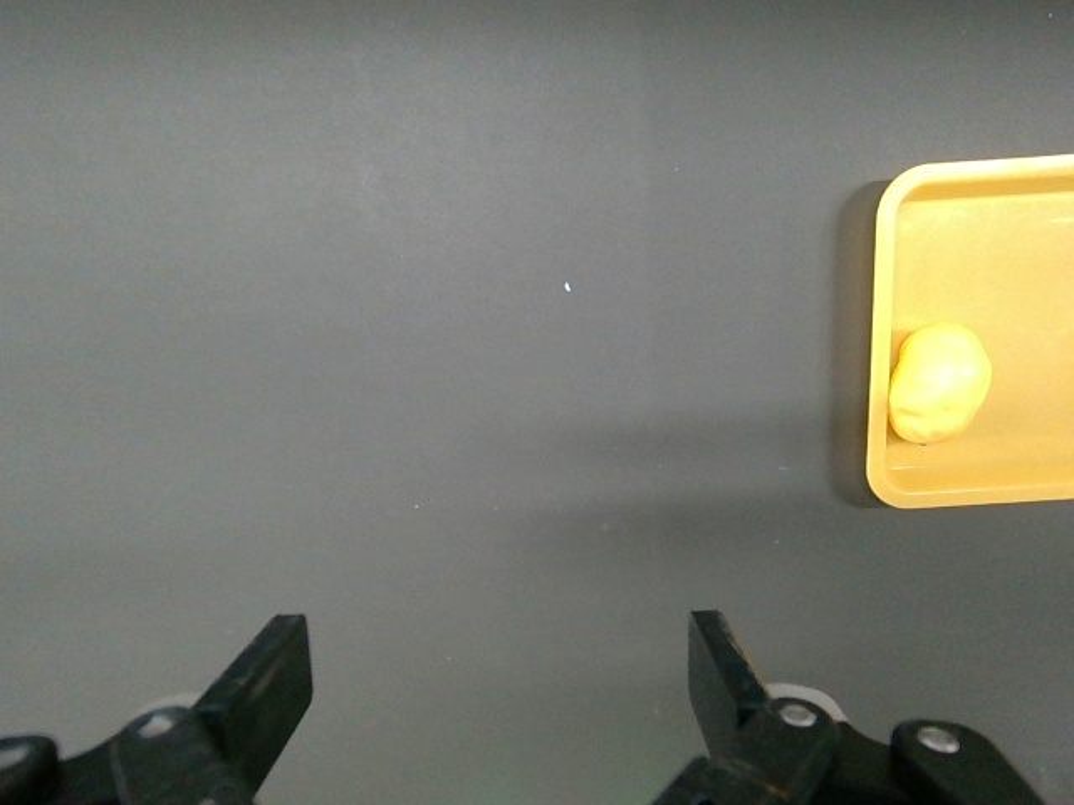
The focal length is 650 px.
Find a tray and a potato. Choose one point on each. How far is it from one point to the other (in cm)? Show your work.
Tray: at (1009, 235), depth: about 49.9 cm
Potato: at (938, 383), depth: about 47.2 cm
Difference across the image: about 13.6 cm
Depth difference = 49.9 - 47.2 = 2.7 cm
Distance = sqrt(difference across the image^2 + depth difference^2) = sqrt(13.6^2 + 2.7^2) = 13.9 cm
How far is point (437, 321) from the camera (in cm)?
51.6
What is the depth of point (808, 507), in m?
0.547
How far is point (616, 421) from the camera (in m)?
0.533
